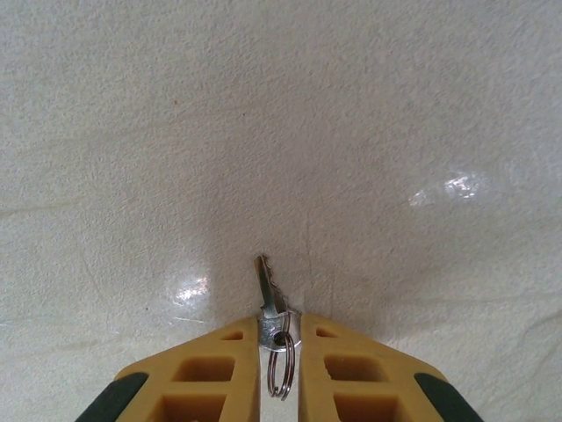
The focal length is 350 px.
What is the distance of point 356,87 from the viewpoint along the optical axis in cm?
6.7

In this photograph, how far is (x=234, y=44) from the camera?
0.07m

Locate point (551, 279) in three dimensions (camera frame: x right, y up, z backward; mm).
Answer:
(65, -17, -82)

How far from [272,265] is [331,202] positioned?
22 millimetres

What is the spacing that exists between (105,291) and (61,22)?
64 mm

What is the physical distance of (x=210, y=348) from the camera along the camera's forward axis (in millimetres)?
74

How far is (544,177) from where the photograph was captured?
0.236 feet

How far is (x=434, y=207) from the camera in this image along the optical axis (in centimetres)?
7.7

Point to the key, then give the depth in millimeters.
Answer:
(266, 286), 87 millimeters

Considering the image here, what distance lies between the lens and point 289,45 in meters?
0.07

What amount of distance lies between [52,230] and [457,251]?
99 mm

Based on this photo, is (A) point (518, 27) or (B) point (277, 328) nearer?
(A) point (518, 27)

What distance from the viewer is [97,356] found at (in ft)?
0.34

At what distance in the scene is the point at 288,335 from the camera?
9.2 cm

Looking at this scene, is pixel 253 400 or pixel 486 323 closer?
pixel 253 400

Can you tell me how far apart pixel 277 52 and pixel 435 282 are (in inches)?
2.54

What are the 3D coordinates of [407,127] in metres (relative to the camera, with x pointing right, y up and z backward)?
(0.026, 0.017, -0.070)
